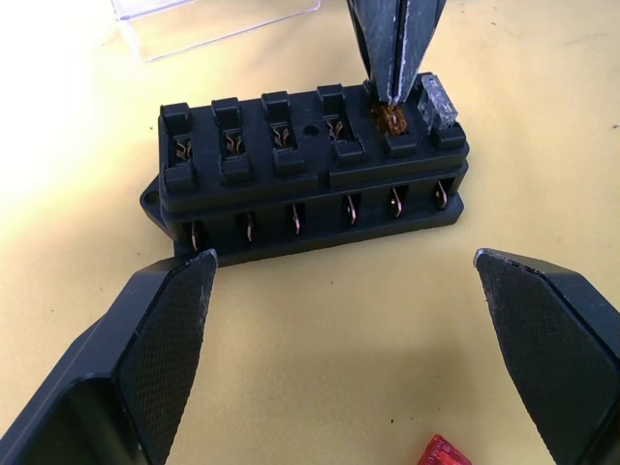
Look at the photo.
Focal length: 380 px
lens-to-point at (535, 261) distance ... 85 mm.
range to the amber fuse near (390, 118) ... 123 mm.
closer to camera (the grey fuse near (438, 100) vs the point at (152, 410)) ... The point at (152, 410).
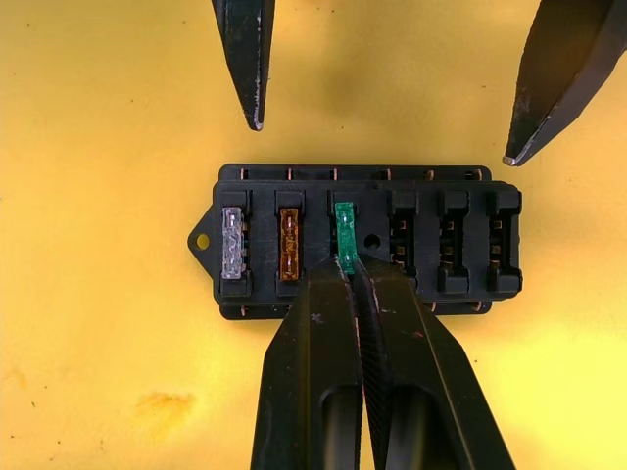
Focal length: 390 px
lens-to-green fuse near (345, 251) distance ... 108 mm.
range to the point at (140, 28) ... 129 mm.
